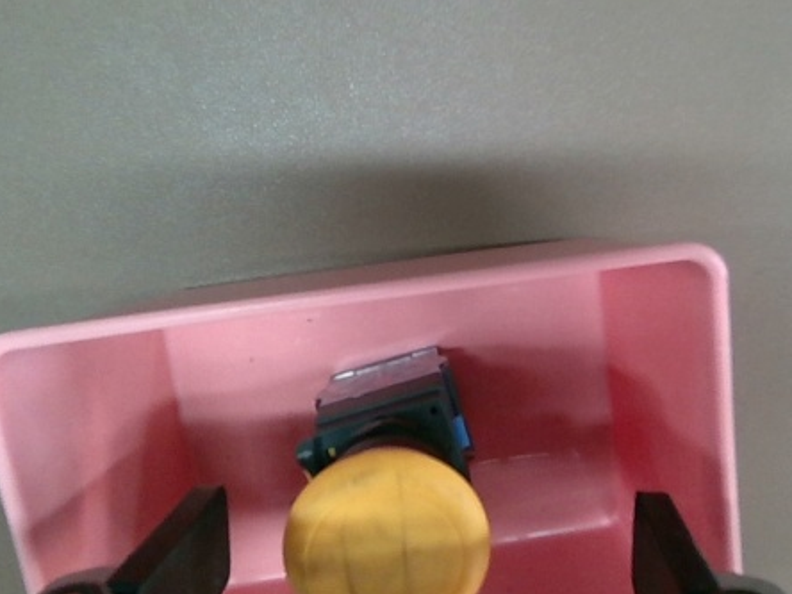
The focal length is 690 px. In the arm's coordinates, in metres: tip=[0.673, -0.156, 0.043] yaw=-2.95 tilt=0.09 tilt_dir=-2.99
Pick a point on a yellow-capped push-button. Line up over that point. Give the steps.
Yellow-capped push-button: pixel (386, 546)
Going straight down, the gripper lands at: (437, 509)
Gap right in the picture ≈ -0.011 m
Gap up in the picture ≈ 0.013 m, ignoring height (the point only appears below the landing spot because of the viewpoint)
Picture right, in the arm's axes = (cos(yaw), sin(yaw)) = (cos(-2.95), sin(-2.95)) = (-0.982, -0.190)
Picture up, in the arm's axes = (-sin(yaw), cos(yaw)) = (0.190, -0.982)
Move = gap right * picture right + gap up * picture up = -0.011 * (-0.982, -0.190) + 0.013 * (0.190, -0.982) = (0.013, -0.011) m
Goal = tip + move = (0.673, -0.156) + (0.013, -0.011) = (0.686, -0.167) m
Distance to move = sqrt(0.013^2 + (-0.011)^2) = 0.017 m
Lined up before the move (within 0.02 m)? 0.017 < 0.02, so yes
